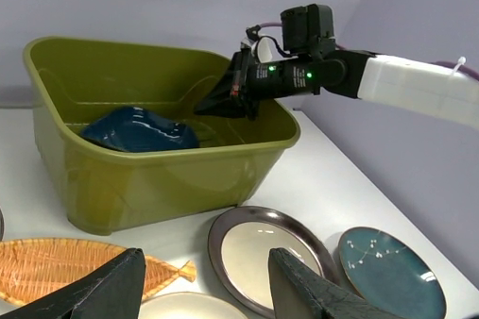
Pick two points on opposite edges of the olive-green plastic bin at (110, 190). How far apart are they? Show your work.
Real size ≈ 28.8 cm
Edges: (146, 45), (186, 214)
Size in the image = √((186 − 146)² + (214 − 45)²) = 174 px
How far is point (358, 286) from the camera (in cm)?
60.5
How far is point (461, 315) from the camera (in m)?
0.672
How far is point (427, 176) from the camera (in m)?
0.816
